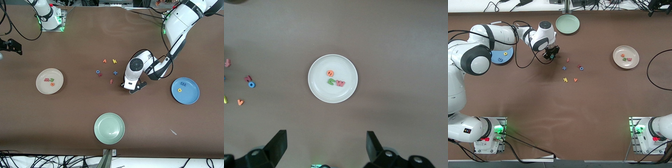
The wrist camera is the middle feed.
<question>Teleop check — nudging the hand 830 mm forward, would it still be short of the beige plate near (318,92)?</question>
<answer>No.</answer>
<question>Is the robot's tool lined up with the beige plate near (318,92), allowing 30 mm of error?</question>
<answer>No.</answer>
